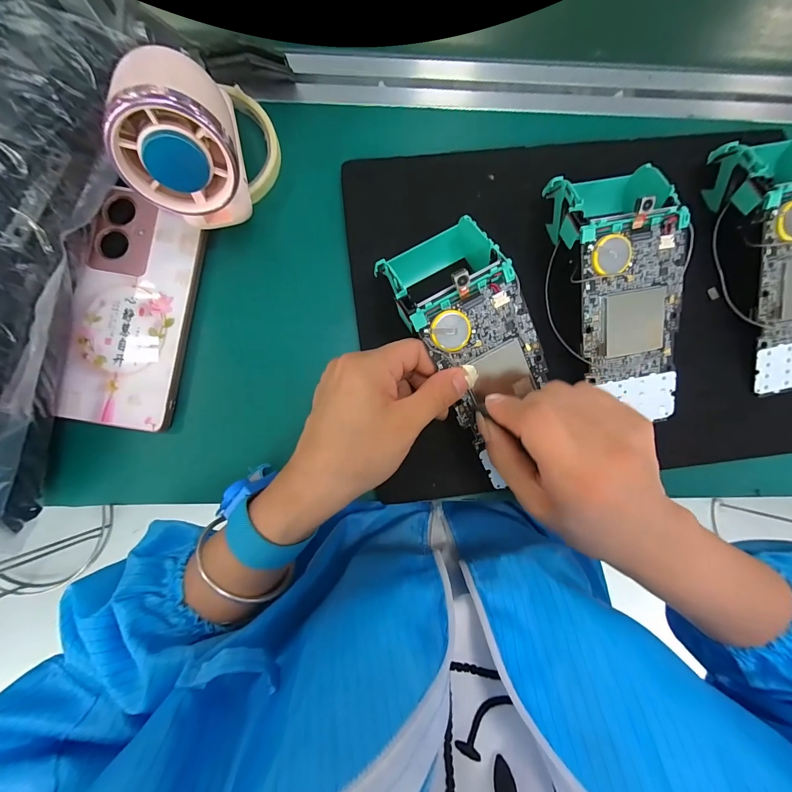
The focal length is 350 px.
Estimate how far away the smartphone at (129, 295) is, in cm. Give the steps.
Edge pixels: (145, 199), (101, 424)
Actual size across the view: about 15.6 cm
Apparent size = sqrt((145 - 101)^2 + (424 - 199)^2) = 229 px
Distance from the camera = focal length * actual size / apparent size = 350 * 15.6 / 229 = 23.8 cm
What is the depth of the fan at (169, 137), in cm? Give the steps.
Edge pixels: (178, 50), (178, 213)
Actual size across the view: about 9.6 cm
Apparent size = 213 - 50 = 163 px
Distance from the camera = focal length * actual size / apparent size = 350 * 9.6 / 163 = 20.6 cm
